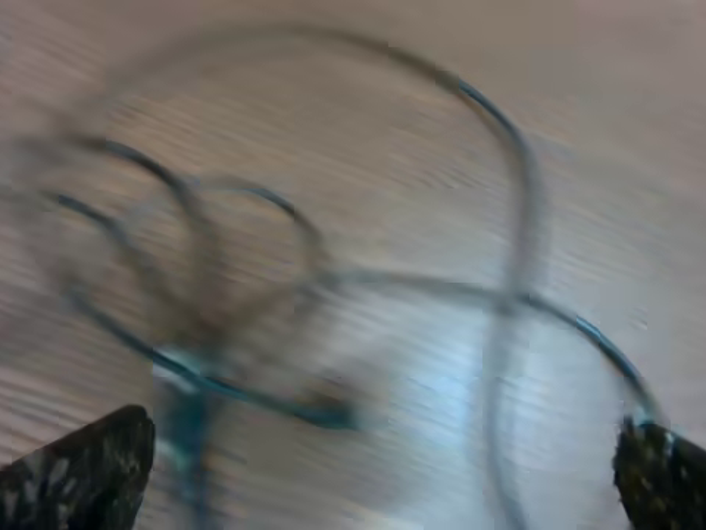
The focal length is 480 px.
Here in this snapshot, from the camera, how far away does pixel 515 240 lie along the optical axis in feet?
0.82

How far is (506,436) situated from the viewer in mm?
228

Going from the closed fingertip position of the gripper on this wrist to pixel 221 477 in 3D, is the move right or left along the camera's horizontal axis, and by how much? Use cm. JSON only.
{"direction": "left", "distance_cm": 6.6}

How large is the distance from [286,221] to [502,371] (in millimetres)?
134

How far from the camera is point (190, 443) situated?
225 millimetres

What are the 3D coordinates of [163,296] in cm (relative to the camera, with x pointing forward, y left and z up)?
(24.0, 9.1, -1.5)

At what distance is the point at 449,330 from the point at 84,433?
182 millimetres

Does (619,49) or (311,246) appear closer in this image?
(311,246)

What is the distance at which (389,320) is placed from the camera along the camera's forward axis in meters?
0.24

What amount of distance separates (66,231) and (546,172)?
25.2 cm

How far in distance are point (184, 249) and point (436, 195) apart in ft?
0.43

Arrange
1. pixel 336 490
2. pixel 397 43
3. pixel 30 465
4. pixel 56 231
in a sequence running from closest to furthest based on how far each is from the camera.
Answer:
pixel 30 465 → pixel 336 490 → pixel 56 231 → pixel 397 43

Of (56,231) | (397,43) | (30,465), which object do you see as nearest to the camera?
(30,465)

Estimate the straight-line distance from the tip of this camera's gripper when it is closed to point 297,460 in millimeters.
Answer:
145

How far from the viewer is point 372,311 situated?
0.24 meters

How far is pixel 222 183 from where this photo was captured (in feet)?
0.83

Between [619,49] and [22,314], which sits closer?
[22,314]

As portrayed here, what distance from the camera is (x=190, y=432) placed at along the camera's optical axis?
22.6cm

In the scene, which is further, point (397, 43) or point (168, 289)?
point (397, 43)

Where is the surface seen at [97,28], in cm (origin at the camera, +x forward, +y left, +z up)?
(27.2, 13.9, 13.0)

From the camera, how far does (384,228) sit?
25.0cm

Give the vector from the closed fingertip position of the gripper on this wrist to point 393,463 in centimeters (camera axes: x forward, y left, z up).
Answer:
(13.0, -1.3, -6.0)

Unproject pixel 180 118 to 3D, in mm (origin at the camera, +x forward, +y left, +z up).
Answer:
(261, 91, 78)

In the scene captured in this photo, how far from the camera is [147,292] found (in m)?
0.24

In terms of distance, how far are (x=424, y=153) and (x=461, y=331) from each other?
0.323 feet

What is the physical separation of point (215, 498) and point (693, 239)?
11.14 inches

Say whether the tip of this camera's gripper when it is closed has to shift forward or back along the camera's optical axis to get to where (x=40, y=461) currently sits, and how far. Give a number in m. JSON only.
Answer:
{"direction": "back", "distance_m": 0.023}
